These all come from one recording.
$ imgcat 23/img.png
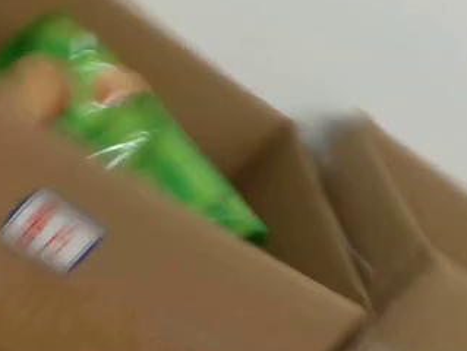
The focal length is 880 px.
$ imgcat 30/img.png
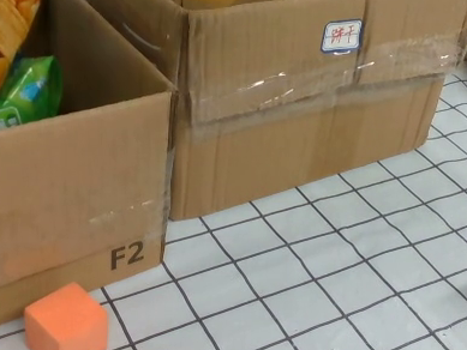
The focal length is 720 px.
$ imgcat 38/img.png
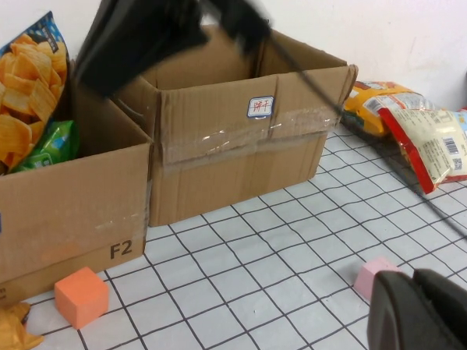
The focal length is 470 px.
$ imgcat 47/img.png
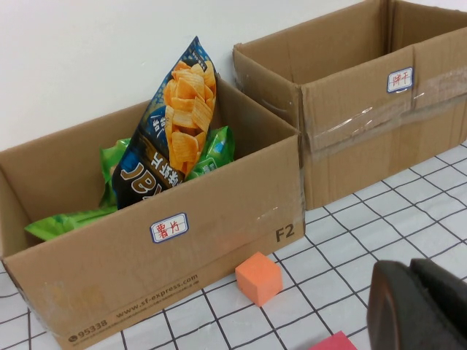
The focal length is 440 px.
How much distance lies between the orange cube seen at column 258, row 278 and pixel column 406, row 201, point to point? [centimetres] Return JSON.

{"value_cm": 23.9}

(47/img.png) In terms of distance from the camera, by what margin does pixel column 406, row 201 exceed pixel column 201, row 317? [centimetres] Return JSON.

{"value_cm": 9.7}

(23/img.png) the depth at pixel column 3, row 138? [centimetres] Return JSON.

{"value_cm": 35.3}

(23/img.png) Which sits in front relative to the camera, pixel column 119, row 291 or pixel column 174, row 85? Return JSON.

{"value": "pixel column 119, row 291"}

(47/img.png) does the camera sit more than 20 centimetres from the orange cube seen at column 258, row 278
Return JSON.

{"value": true}

